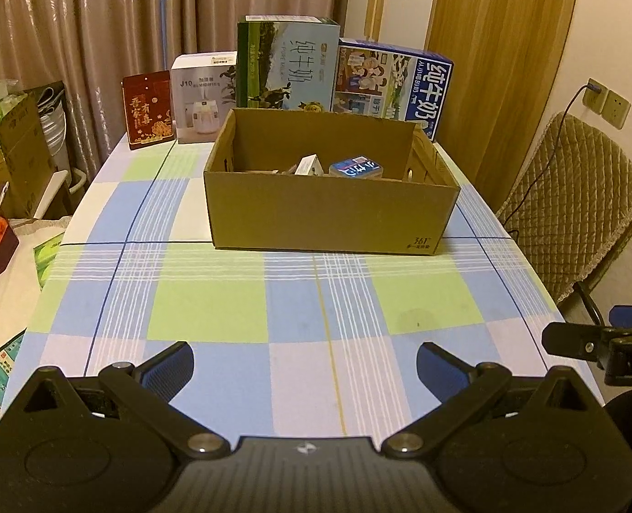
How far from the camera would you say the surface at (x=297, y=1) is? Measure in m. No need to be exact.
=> 1.21
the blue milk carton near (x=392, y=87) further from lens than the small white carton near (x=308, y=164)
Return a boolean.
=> true
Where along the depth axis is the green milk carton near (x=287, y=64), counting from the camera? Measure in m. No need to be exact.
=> 0.60
